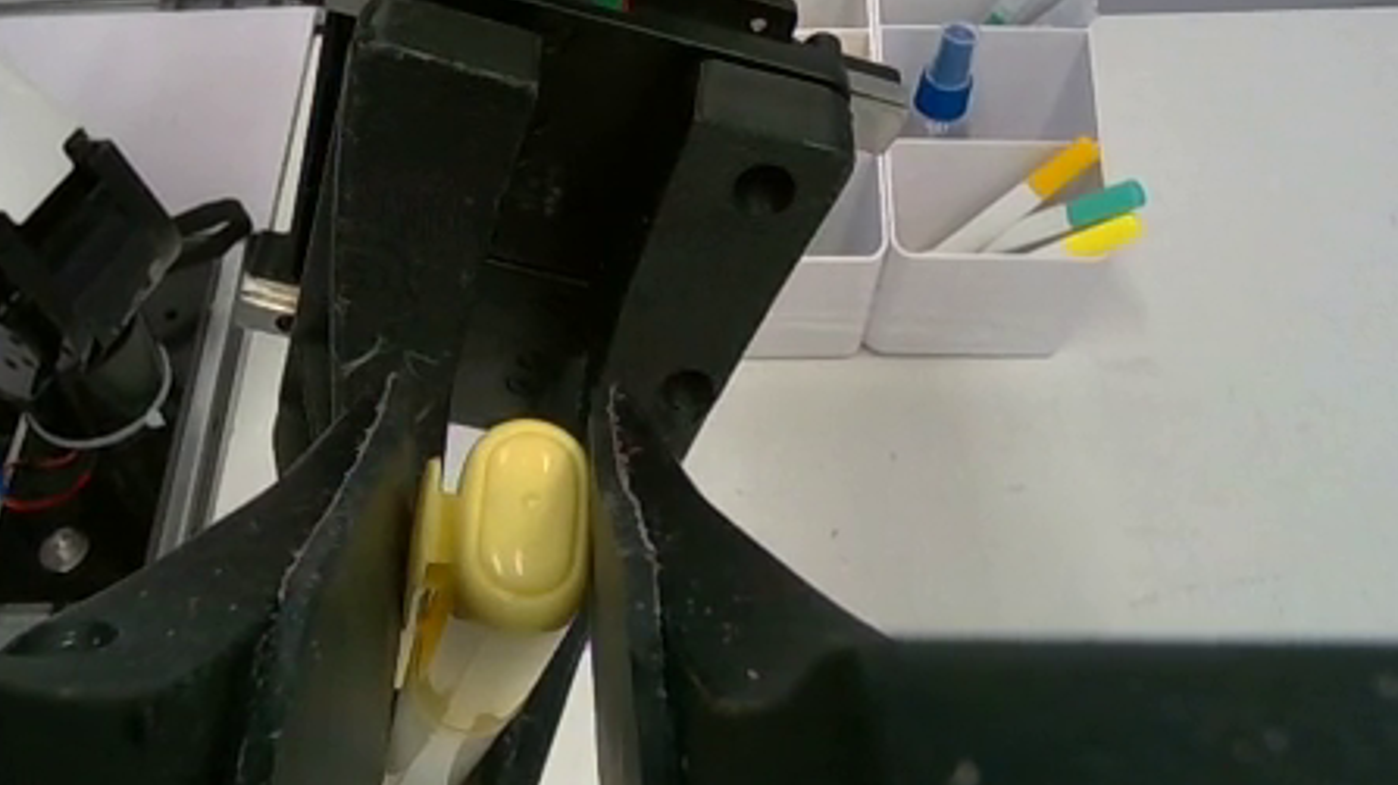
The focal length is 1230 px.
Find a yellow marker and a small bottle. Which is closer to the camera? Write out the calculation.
Yellow marker: at (501, 542), depth ≈ 12.0 cm
Small bottle: at (946, 82), depth ≈ 53.0 cm
Comparison: 12.0 < 53.0
Closer: yellow marker
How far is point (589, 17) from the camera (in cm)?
13.9
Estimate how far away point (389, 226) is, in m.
0.145
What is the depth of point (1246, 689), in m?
0.033
